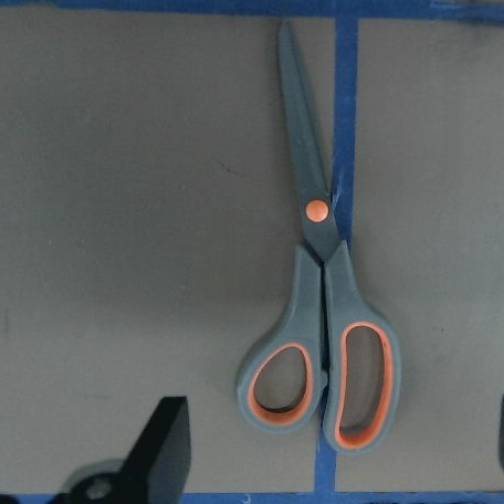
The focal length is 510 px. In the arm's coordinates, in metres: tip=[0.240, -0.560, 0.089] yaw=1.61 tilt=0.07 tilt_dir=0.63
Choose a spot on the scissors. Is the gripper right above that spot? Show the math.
Scissors: pixel (326, 307)
Where the gripper would land: (321, 358)
Offset right in the picture ≈ 0.003 m
Offset up in the picture ≈ 0.023 m
Picture right, in the arm's axes = (cos(yaw), sin(yaw)) = (cos(1.61), sin(1.61)) = (-0.039, 0.999)
Picture up, in the arm's axes = (-sin(yaw), cos(yaw)) = (-0.999, -0.039)
Move = offset right × picture right + offset up × picture up = 0.003 × (-0.039, 0.999) + 0.023 × (-0.999, -0.039) = (-0.023, 0.002) m
New position = tip + move = (0.240, -0.560) + (-0.023, 0.002) = (0.217, -0.558) m
Distance to move = √((-0.023)² + 0.002²) = 0.023 m
Lined up (within 0.02 m)? 0.023 ≥ 0.02, so no
